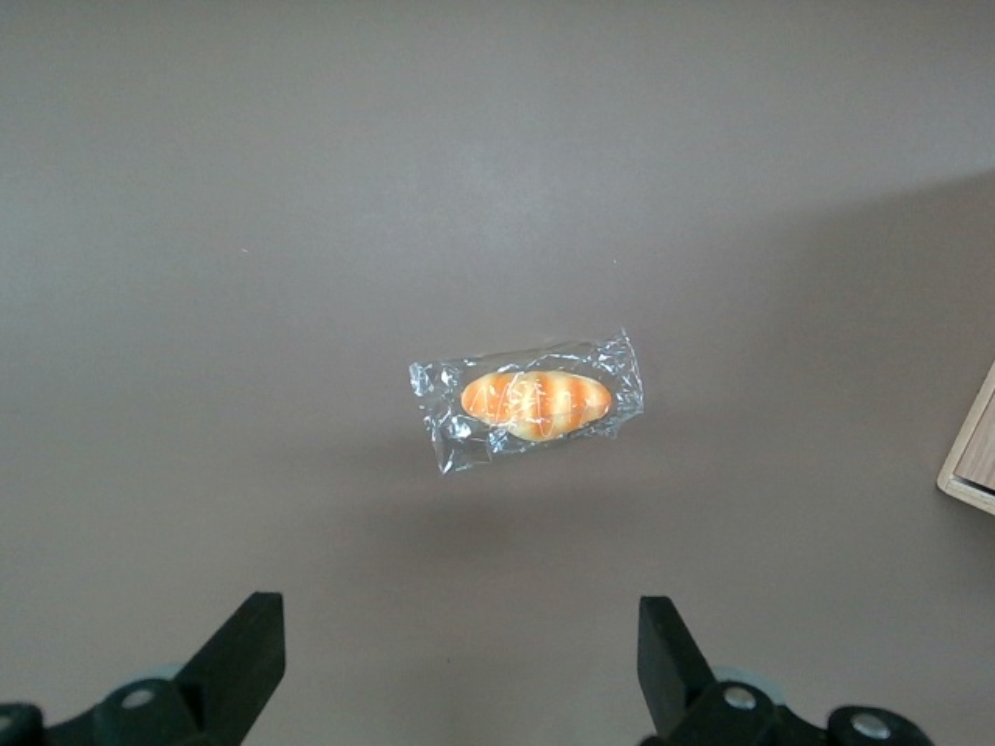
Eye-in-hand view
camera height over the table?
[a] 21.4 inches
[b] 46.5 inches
[a]
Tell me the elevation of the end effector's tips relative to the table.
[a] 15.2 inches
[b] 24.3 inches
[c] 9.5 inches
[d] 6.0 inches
[a]
